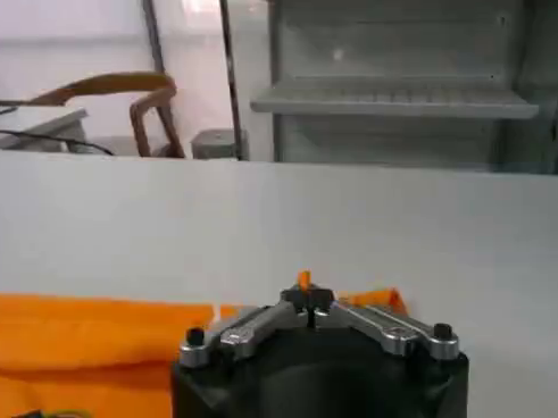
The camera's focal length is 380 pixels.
Which is nearest the camera out of pixel (409, 127) and pixel (126, 52)?
=> Pixel (409, 127)
What's the depth of pixel (32, 67) in this frame? Round it.
=> Roughly 2.2 m
Work out whether pixel (59, 367) or pixel (296, 223) is the more distant one.
=> Pixel (296, 223)
For this image, determine the depth of pixel (141, 51). Round it.
=> Roughly 2.0 m
Not the pixel distance, the real one: how far is pixel (141, 51) from pixel (59, 367)? Round it.
=> Roughly 2.0 m
Checking: how far is pixel (476, 46) from my camera right now? Round it.
=> Roughly 1.3 m
Now find how far pixel (409, 127) is from pixel (32, 67). Round it.
=> Roughly 2.1 m
